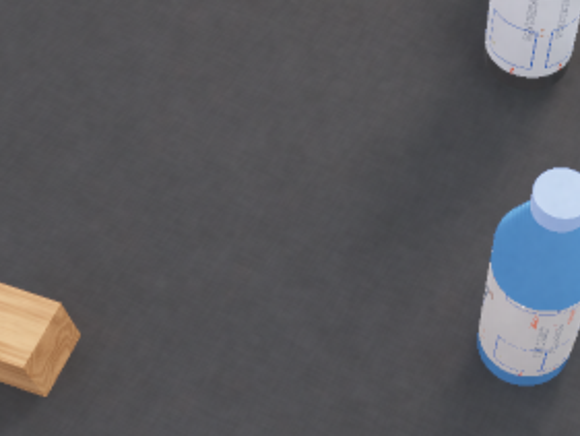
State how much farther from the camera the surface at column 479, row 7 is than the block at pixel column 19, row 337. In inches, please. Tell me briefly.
The gap is 6.6 inches.
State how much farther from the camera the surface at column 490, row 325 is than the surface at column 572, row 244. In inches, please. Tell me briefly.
The gap is 3.4 inches.
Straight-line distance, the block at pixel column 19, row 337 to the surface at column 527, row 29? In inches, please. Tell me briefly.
Estimated: 15.2 inches.
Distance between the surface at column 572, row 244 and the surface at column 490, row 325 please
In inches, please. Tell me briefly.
About 4.0 inches.
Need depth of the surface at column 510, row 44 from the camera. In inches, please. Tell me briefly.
28.5 inches.
